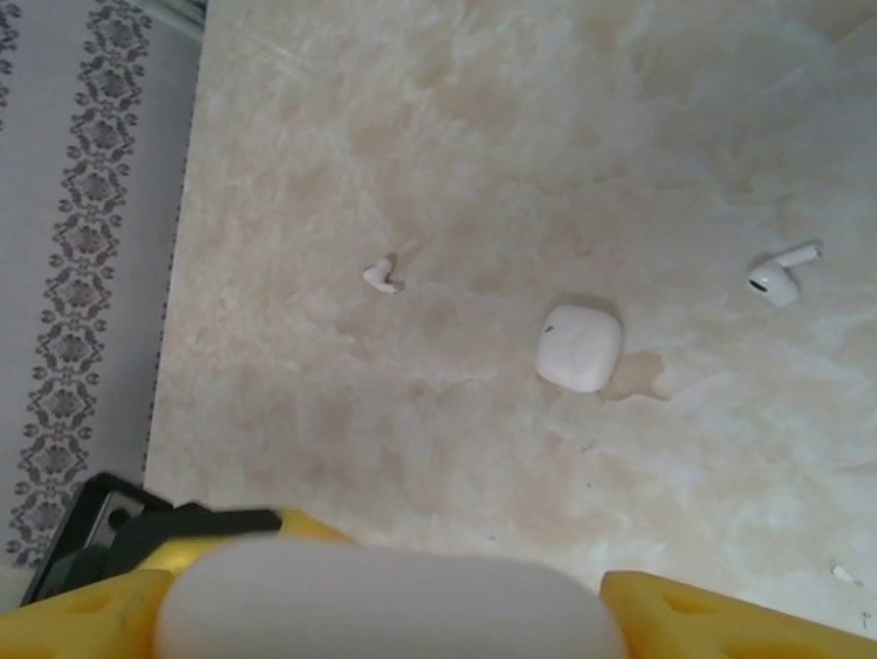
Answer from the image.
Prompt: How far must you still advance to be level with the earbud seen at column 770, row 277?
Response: ~0.223 metres.

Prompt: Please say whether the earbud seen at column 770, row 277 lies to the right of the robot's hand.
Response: Yes.

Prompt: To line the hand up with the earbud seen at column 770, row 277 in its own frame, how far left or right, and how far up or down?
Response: Right 0.183 metres, down 0.026 metres.

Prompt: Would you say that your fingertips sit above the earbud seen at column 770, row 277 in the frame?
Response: No.

